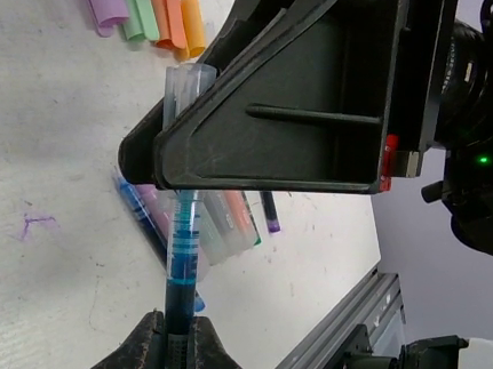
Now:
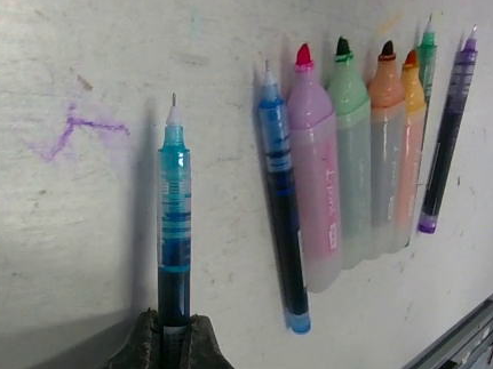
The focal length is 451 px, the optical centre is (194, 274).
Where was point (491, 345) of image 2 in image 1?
[399, 308]
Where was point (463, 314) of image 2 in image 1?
[352, 286]
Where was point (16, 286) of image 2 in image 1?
[22, 303]
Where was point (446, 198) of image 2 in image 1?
[280, 206]
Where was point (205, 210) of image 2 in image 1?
[108, 248]
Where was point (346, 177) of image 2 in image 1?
hidden
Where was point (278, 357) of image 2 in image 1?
hidden
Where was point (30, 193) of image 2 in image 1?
[17, 257]
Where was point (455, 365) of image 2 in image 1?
[364, 325]
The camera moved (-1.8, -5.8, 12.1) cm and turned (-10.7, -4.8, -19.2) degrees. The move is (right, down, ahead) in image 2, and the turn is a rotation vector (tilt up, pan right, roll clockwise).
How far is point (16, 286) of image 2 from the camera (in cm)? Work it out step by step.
Match in image 1: (22, 303)
Lens distortion: small
Without the rotation = (22, 303) rotated by (10.7, 4.8, 19.2) degrees = (75, 169)
Shift in y = 169 - 286 = -117 px
Pixels from centre = 169 - 274 = -105 px
Depth = (focal length * move down - pixels from centre * move ahead) / shift = (451 * (-5.8) - (-105) * 12.1) / (-117) = (-2615.8 - (-1270.5)) / (-117) = -1345.3 / (-117) = 11.5 cm
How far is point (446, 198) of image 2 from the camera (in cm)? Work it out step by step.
Match in image 1: (280, 206)
Lens distortion: small
Without the rotation = (280, 206) rotated by (10.7, 4.8, 19.2) degrees = (357, 157)
Shift in x = 357 - 446 = -89 px
Pixels from centre = 357 - 194 = 163 px
Depth = (focal length * move right - pixels from centre * move ahead) / shift = (451 * (-1.8) - 163 * 12.1) / (-89) = (-811.8 - 1972.3) / (-89) = -2784.1 / (-89) = 31.3 cm
